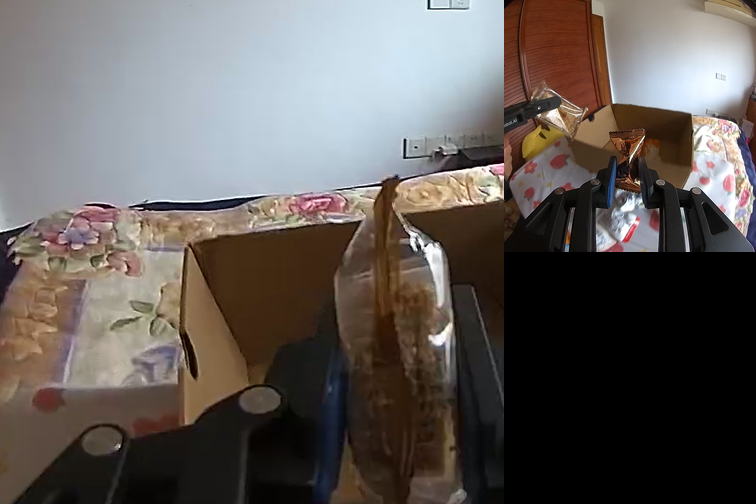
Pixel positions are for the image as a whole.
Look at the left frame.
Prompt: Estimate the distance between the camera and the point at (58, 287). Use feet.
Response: The distance from the camera to the point at (58, 287) is 3.2ft.

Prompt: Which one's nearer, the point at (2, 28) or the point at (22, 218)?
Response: Of the two, the point at (2, 28) and the point at (22, 218), the one nearest the camera is the point at (2, 28).

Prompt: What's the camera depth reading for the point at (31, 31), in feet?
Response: Along the camera's viewing axis, the point at (31, 31) is 5.6ft out.

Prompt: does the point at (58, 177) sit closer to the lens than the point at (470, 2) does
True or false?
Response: False

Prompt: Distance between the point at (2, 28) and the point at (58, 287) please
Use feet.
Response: Measured in 3D, the distance from the point at (2, 28) to the point at (58, 287) is 4.2ft.

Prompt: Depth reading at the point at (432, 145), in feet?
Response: The distance between the lens and the point at (432, 145) is 6.5ft.

